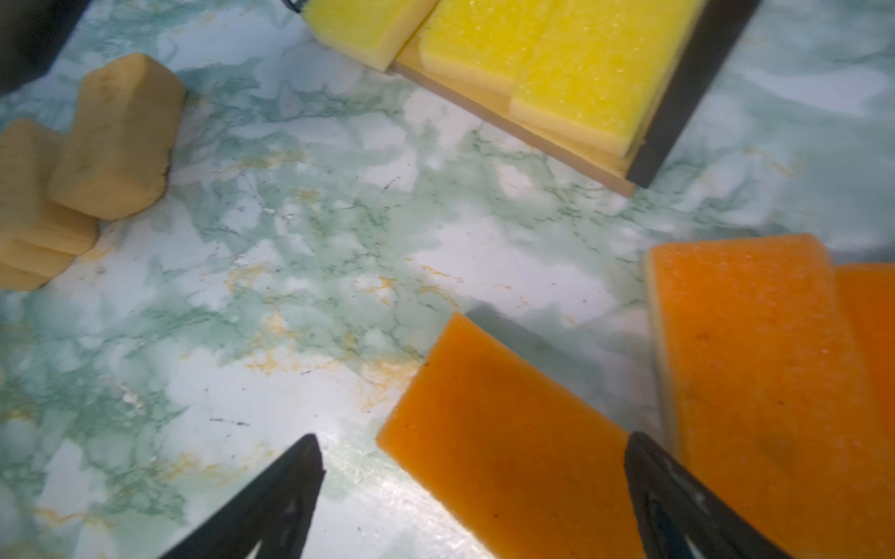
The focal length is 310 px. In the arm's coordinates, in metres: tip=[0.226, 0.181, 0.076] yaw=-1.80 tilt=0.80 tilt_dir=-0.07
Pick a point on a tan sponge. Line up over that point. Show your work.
Tan sponge: pixel (110, 179)
Spot straight below the gripper: (487, 426)
Error right in the picture ≈ -0.251 m
Error up in the picture ≈ 0.142 m
Picture right, in the arm's axes = (cos(yaw), sin(yaw)) = (cos(-1.80), sin(-1.80)) = (-0.227, -0.974)
Picture up, in the arm's axes = (-sin(yaw), cos(yaw)) = (0.974, -0.227)
Move = error right × picture right + error up × picture up = -0.251 × (-0.227, -0.974) + 0.142 × (0.974, -0.227) = (0.195, 0.212) m
Target = tip + move = (0.226, 0.181) + (0.195, 0.212) = (0.421, 0.393) m
Distance to move = √(0.195² + 0.212²) = 0.288 m
Lined up already (within 0.02 m)? 0.288 ≥ 0.02, so no
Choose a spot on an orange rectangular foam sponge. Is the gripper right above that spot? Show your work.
Orange rectangular foam sponge: pixel (511, 451)
Spot straight below the gripper: (487, 426)
Error right in the picture ≈ 0.010 m
Error up in the picture ≈ -0.009 m
Picture right, in the arm's axes = (cos(yaw), sin(yaw)) = (cos(-1.80), sin(-1.80)) = (-0.227, -0.974)
Picture up, in the arm's axes = (-sin(yaw), cos(yaw)) = (0.974, -0.227)
Move = error right × picture right + error up × picture up = 0.010 × (-0.227, -0.974) + (-0.009) × (0.974, -0.227) = (-0.011, -0.008) m
Target = tip + move = (0.226, 0.181) + (-0.011, -0.008) = (0.215, 0.173) m
Distance to move = √((-0.011)² + (-0.008)²) = 0.014 m
Lined up (within 0.02 m)? 0.014 < 0.02, so yes
